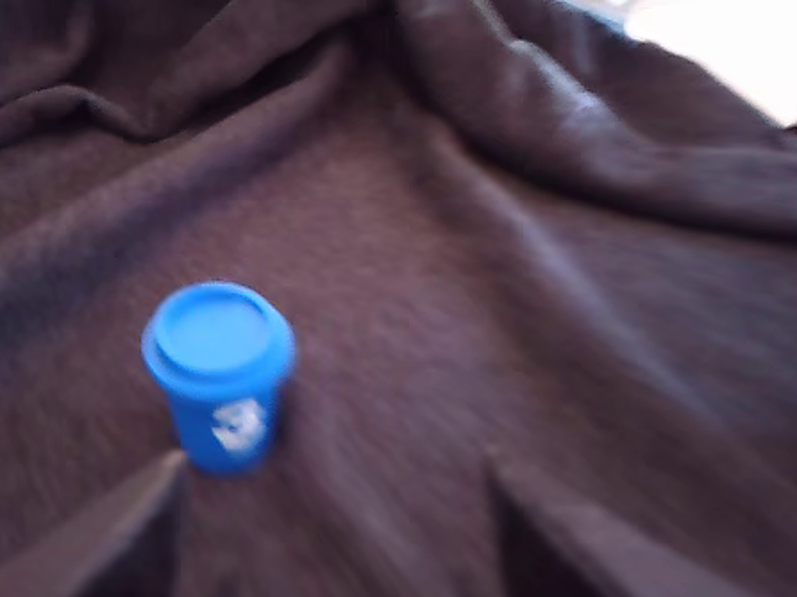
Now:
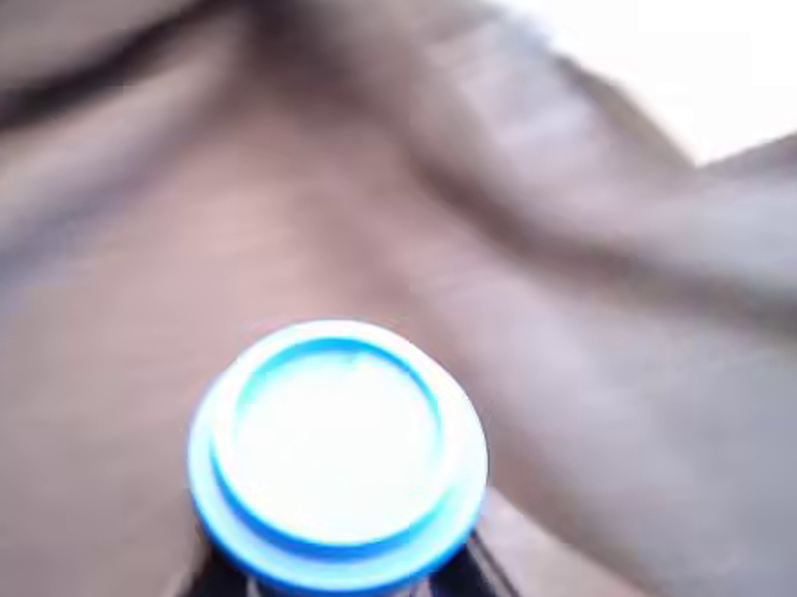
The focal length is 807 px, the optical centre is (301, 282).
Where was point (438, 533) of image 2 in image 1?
moved
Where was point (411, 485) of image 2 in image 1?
moved
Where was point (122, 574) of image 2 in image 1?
on the gripper
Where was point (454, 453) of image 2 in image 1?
moved
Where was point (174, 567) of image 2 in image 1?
on the gripper
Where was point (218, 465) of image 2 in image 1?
moved
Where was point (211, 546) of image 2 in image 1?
on the gripper
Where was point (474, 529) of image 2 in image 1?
on the gripper
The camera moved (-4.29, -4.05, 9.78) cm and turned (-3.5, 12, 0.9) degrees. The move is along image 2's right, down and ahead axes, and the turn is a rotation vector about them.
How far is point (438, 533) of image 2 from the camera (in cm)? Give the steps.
Same point in image 1: it moved, so can't triangulate
Estimated depth ≈ 8.7 cm
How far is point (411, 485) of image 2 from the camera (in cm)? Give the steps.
Same point in image 1: it moved, so can't triangulate
Estimated depth ≈ 8.8 cm
